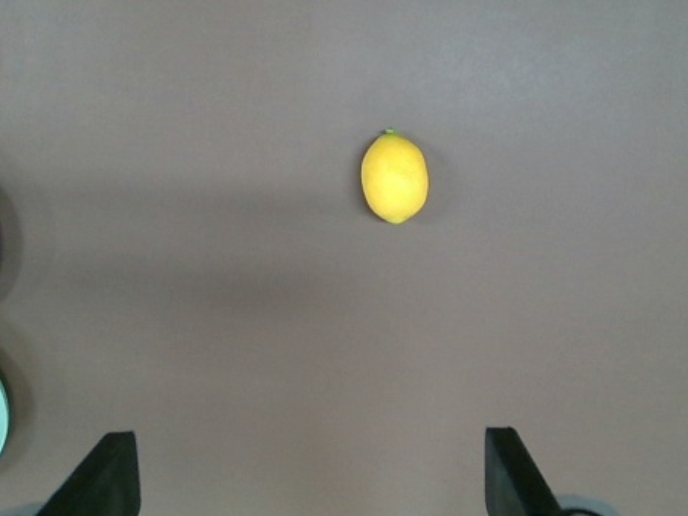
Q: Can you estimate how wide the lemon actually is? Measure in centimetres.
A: 7.4 centimeters
